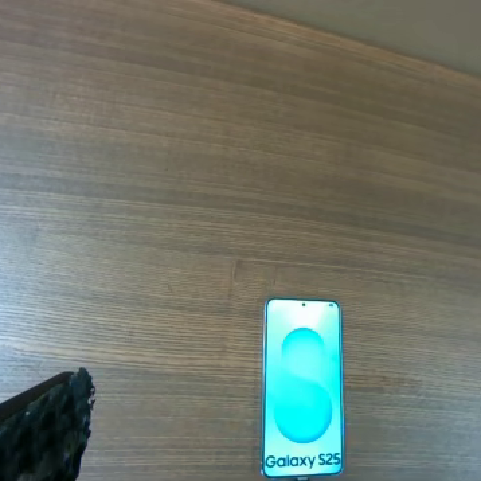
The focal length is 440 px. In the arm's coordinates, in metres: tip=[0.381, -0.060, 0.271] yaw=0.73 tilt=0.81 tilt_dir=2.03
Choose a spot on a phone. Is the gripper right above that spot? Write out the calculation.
Phone: pixel (301, 387)
Going straight down, the gripper lands at: (200, 387)
Gap right in the image ≈ 0.084 m
Gap up in the image ≈ 0.001 m
Image right, in the arm's axes = (cos(yaw), sin(yaw)) = (cos(0.73), sin(0.73)) = (0.745, 0.667)
Image up, in the arm's axes = (-sin(yaw), cos(yaw)) = (-0.667, 0.745)
Move = gap right × image right + gap up × image up = 0.084 × (0.745, 0.667) + 0.001 × (-0.667, 0.745) = (0.062, 0.057) m
Target = tip + move = (0.381, -0.060) + (0.062, 0.057) = (0.443, -0.003) m
Length of the move = √(0.062² + 0.057²) = 0.084 m
Lined up (within 0.02 m)? 0.084 ≥ 0.02, so no
